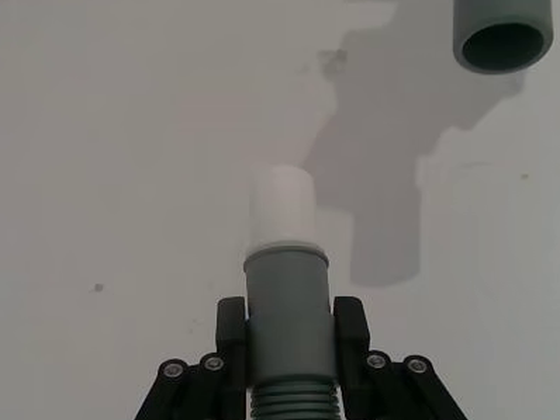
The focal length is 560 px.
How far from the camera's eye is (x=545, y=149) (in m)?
0.27

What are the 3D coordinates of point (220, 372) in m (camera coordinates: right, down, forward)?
(-0.016, 0.043, 0.143)

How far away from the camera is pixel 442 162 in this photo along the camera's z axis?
286 mm

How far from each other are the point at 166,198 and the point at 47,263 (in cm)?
8.6

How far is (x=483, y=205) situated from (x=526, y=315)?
57 millimetres

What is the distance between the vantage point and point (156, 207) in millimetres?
335

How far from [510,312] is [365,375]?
12.8 centimetres

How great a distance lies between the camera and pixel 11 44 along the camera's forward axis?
45.9cm

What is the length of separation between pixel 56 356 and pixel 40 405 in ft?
0.09

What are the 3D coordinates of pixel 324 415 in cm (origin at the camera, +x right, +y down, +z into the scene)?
(1.2, 5.5, 14.4)

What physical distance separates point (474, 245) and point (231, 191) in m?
0.14

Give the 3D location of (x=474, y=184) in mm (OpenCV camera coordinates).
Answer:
(96, -12, 276)

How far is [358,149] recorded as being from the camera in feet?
1.01

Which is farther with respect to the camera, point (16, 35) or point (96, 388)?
point (16, 35)

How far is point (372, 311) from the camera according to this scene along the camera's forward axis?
26.4 cm

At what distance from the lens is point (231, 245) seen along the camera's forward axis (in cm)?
30.7

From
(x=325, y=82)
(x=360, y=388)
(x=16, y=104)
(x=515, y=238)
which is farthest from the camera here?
(x=16, y=104)

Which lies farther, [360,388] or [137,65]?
[137,65]

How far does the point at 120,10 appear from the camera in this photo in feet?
1.39

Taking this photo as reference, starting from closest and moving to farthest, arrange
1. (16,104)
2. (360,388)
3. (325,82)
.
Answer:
(360,388)
(325,82)
(16,104)

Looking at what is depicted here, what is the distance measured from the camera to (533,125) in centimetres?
27.5

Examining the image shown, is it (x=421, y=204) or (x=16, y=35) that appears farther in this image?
(x=16, y=35)

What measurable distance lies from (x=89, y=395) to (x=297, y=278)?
0.602 feet
